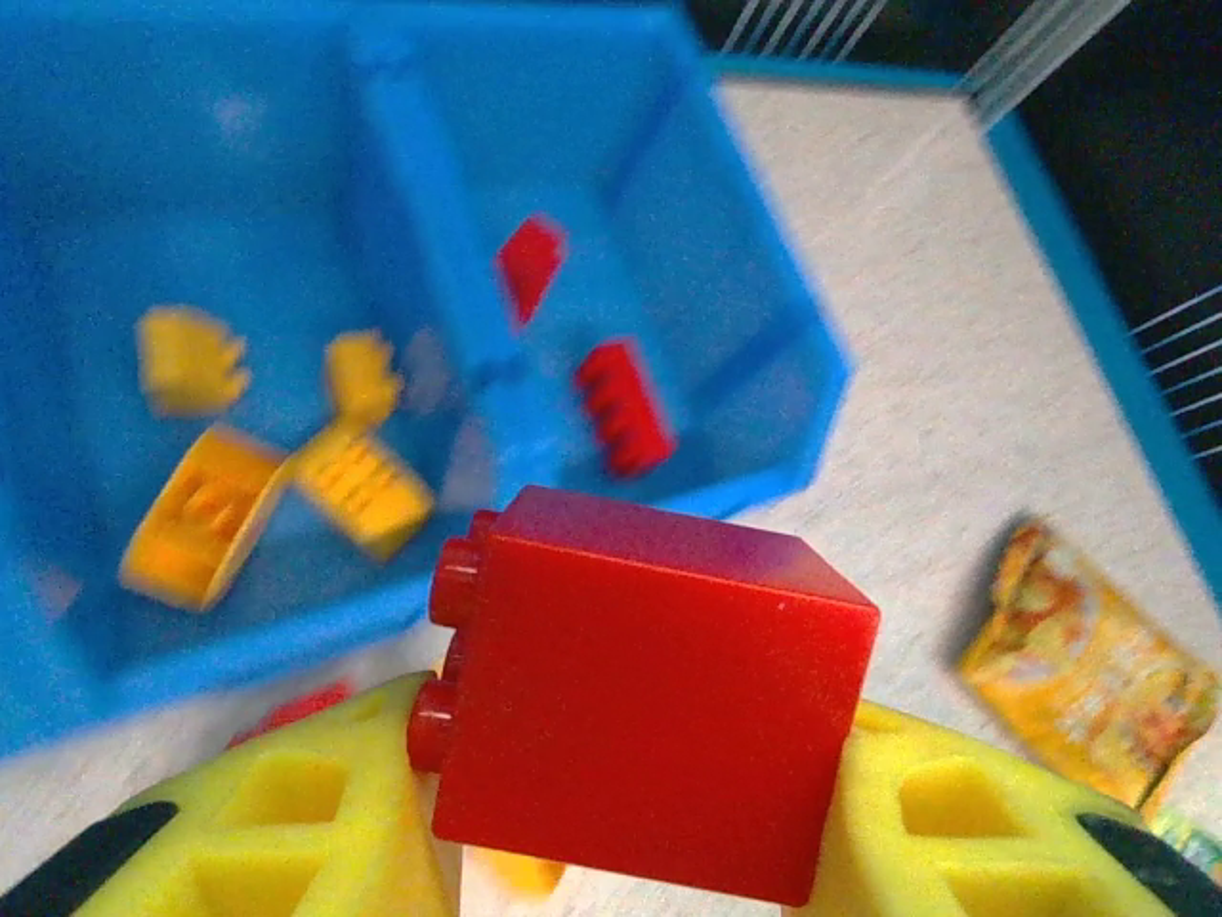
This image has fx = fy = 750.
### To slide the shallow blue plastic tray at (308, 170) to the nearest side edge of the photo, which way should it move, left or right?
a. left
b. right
a. left

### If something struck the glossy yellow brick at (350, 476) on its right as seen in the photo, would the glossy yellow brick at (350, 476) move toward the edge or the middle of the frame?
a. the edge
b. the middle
a. the edge

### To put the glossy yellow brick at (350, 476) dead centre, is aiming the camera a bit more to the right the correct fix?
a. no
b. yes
a. no

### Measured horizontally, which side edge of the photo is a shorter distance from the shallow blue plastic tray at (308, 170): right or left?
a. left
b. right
a. left

